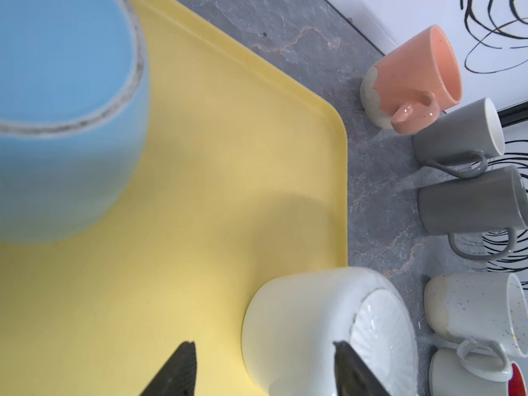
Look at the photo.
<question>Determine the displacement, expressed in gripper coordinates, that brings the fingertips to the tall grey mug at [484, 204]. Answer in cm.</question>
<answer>right by 29.2, down by 7.2 and forward by 24.7</answer>
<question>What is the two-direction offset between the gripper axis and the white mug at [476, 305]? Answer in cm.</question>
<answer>right by 25.7 and down by 16.0</answer>
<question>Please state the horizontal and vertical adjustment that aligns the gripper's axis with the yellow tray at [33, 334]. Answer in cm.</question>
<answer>left by 11.0 and down by 2.3</answer>
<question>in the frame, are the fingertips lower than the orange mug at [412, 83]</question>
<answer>yes</answer>
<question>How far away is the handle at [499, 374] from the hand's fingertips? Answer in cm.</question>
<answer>34.6</answer>
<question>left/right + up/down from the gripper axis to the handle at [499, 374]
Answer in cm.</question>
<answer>right by 25.8 and down by 20.0</answer>
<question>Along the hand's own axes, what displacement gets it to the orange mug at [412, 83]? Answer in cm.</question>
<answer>right by 17.2, up by 6.4 and forward by 26.5</answer>
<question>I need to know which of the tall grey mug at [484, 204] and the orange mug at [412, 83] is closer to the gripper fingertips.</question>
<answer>orange mug</answer>
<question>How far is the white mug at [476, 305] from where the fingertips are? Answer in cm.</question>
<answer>34.7</answer>
